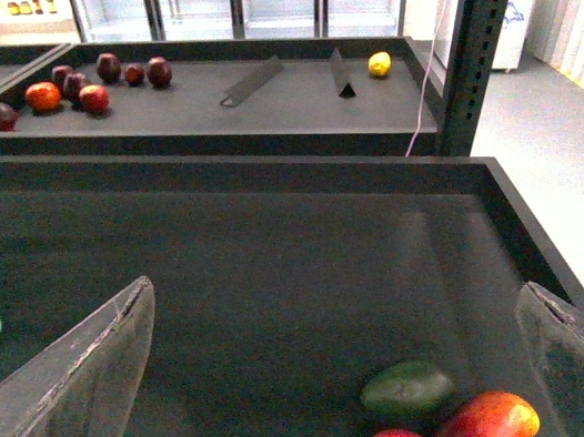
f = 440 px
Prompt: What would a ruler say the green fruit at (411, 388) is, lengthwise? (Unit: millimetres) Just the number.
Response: 96

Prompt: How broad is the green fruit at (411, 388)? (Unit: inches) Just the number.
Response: 2.0

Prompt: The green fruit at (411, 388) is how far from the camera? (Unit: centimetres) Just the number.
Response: 46.2

